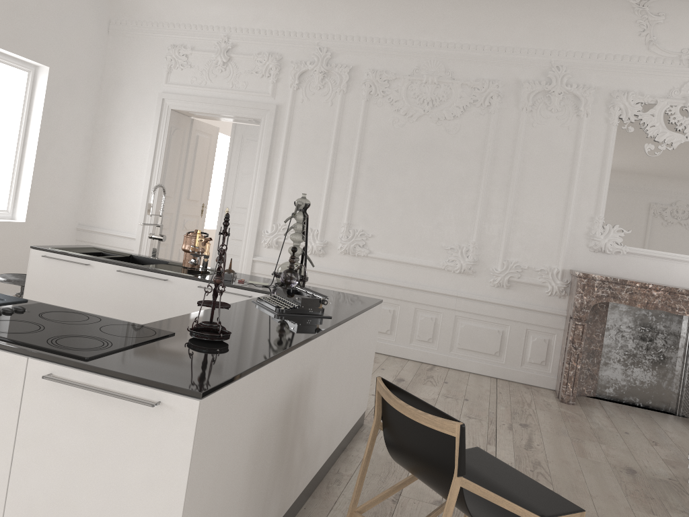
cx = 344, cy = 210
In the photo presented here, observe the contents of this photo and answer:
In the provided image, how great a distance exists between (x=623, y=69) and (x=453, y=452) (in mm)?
5111

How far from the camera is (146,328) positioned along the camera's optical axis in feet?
7.41

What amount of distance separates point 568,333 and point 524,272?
0.75 metres

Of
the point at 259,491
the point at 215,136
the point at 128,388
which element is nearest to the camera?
the point at 128,388

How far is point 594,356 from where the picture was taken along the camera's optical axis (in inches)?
237

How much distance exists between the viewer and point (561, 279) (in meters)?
6.06

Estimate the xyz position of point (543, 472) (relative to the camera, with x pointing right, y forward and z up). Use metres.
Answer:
(1.27, 3.80, -1.67)

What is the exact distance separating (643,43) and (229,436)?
579 centimetres

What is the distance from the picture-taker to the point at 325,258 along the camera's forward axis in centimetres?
673

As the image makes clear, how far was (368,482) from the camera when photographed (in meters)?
3.28

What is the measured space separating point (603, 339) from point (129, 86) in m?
6.23

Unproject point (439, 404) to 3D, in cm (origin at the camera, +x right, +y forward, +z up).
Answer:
(78, 494, -161)

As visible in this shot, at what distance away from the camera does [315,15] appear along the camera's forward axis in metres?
6.79

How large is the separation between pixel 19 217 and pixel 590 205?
6.22 meters

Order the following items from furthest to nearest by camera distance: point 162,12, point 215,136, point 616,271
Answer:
point 215,136, point 162,12, point 616,271

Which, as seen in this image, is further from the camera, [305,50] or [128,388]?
[305,50]

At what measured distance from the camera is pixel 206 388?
1.69 meters

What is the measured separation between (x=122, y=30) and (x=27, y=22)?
1348 mm

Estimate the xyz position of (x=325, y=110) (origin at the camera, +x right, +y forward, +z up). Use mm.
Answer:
(-220, 6813, 1154)

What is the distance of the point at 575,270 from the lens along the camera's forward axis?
6.03m

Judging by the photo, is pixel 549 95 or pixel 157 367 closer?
pixel 157 367

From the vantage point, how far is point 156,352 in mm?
1982
